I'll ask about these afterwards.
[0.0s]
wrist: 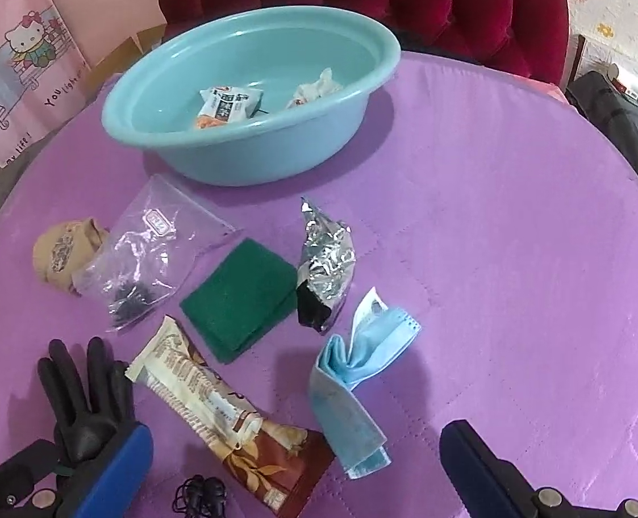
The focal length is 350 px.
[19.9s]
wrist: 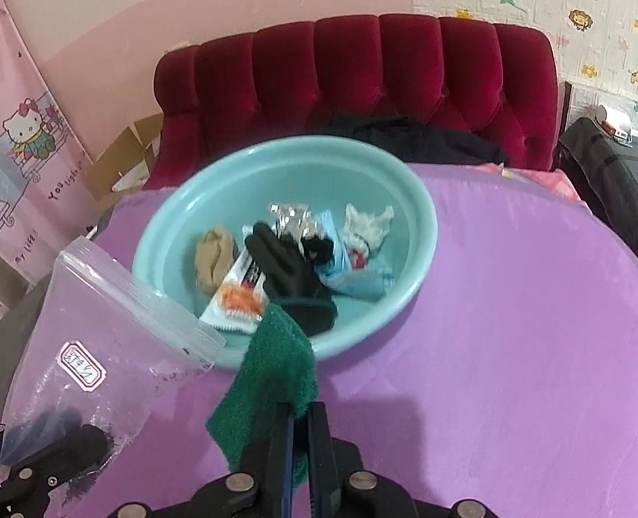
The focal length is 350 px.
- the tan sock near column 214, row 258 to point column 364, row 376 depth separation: 43 mm
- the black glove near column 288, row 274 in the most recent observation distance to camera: 315 mm
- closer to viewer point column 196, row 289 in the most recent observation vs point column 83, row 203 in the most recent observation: Point column 196, row 289 in the most recent observation
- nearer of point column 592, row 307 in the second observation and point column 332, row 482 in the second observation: Point column 332, row 482 in the second observation
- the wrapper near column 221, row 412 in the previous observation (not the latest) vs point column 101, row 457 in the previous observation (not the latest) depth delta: 105 mm
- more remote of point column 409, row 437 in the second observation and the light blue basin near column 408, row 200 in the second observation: The light blue basin near column 408, row 200 in the second observation
